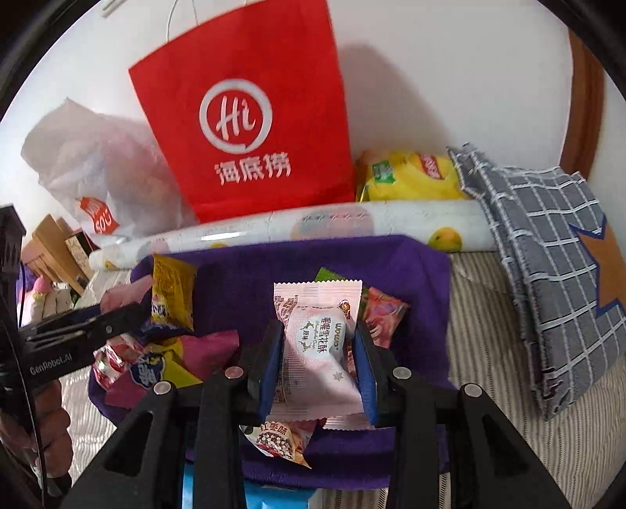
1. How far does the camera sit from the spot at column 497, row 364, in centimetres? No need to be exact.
approximately 16 centimetres
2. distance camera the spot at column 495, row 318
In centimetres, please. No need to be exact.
approximately 19 centimetres
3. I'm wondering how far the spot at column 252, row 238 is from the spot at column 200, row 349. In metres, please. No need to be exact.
approximately 0.13 metres
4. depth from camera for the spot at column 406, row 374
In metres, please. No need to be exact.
approximately 0.08 metres
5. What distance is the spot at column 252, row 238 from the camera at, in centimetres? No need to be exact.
approximately 25 centimetres
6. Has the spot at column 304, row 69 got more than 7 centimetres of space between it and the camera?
yes
